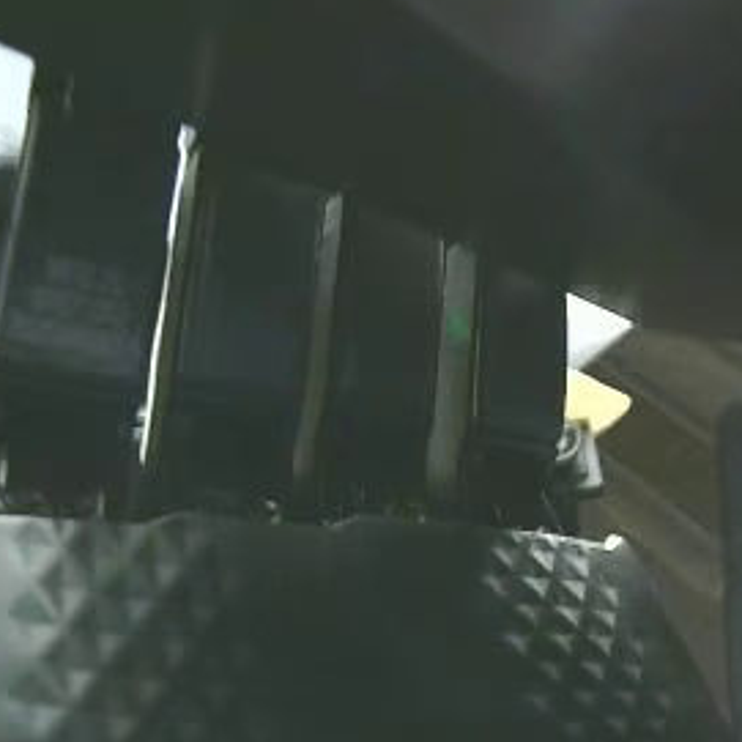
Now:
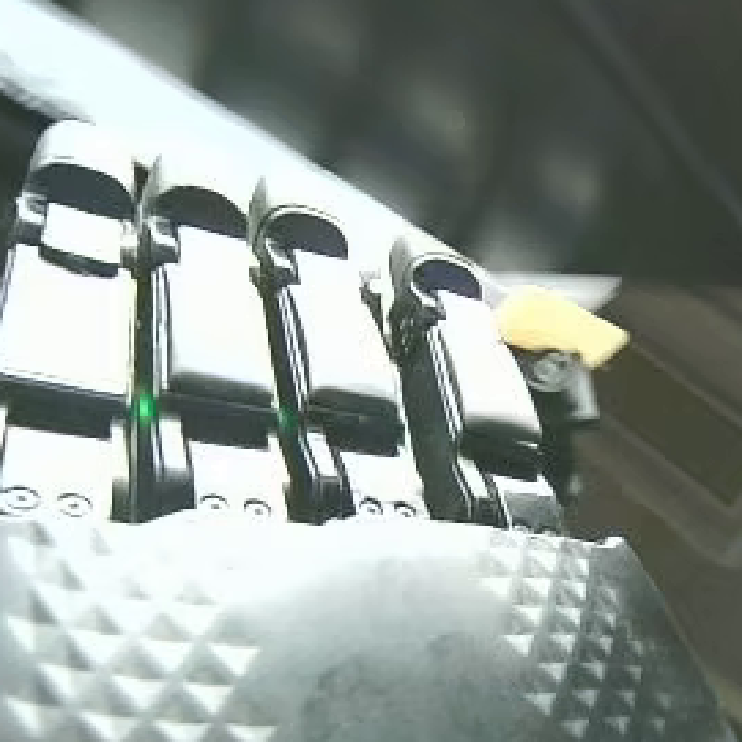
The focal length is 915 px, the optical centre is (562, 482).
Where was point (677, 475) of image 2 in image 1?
[668, 511]
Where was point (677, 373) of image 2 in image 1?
[667, 410]
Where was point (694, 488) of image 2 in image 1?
[684, 525]
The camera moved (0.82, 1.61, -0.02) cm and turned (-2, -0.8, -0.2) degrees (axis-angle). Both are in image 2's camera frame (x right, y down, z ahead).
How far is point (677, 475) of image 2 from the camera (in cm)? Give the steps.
Match in image 1: (668, 511)
Lens distortion: small
Without the rotation = (668, 511) rotated by (2, 0.8, 0.2) degrees = (681, 479)
Shift in x = 681 − 677 = 4 px, too small to triangulate
Estimated depth ≈ 250.0 cm
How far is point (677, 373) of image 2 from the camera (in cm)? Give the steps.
Match in image 1: (667, 410)
Lens distortion: small
Without the rotation = (667, 410) rotated by (2, 0.8, 0.2) degrees = (681, 378)
Shift in y = 378 − 373 = 5 px, too small to triangulate
Estimated depth ≈ 247.6 cm
